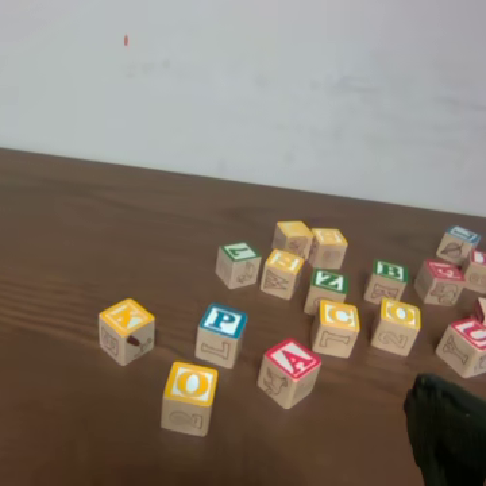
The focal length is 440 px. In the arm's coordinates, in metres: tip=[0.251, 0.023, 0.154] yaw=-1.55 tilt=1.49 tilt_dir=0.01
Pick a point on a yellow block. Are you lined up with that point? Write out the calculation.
Yellow block: pixel (124, 331)
Where the gripper would land if lowered straight down: below the image
Error right in the image: about -0.035 m
Error up in the image: about 0.164 m
Image right, in the arm's axes = (cos(yaw), sin(yaw)) = (cos(-1.55), sin(-1.55)) = (0.021, -1.000)
Image up, in the arm's axes = (-sin(yaw), cos(yaw)) = (1.000, 0.021)
Move = error right * image right + error up * image up = -0.035 * (0.021, -1.000) + 0.164 * (1.000, 0.021) = (0.163, 0.038) m
Target = tip + move = (0.251, 0.023) + (0.163, 0.038) = (0.414, 0.061) m
Distance to move = sqrt(0.163^2 + 0.038^2) = 0.167 m
Lined up (within 0.02 m)? 0.167 >= 0.02, so no
